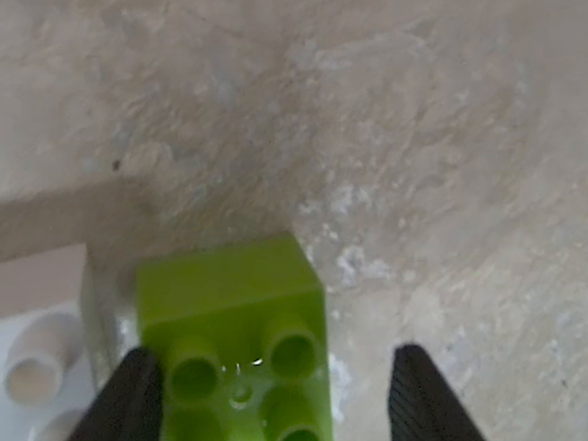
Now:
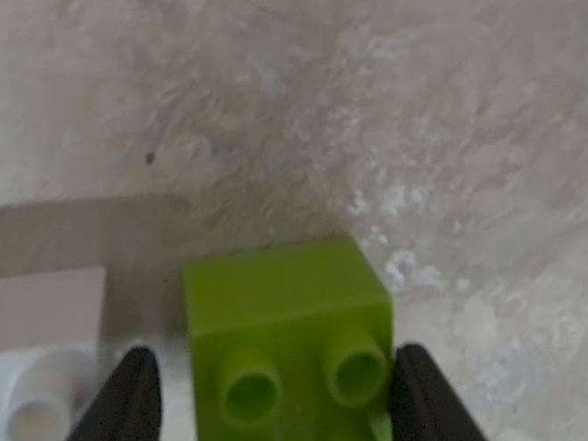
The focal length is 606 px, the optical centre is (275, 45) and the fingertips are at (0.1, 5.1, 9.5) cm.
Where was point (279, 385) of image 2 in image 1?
[219, 367]
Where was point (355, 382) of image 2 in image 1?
[290, 363]
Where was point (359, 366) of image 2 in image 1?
[293, 348]
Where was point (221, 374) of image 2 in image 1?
[168, 358]
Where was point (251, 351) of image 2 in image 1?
[195, 337]
